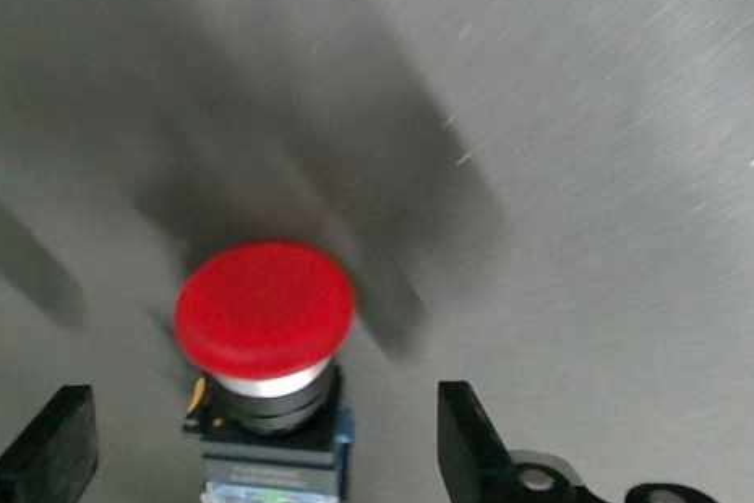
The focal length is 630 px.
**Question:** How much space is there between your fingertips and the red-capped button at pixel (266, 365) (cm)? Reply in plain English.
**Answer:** Looks like 5.0 cm.

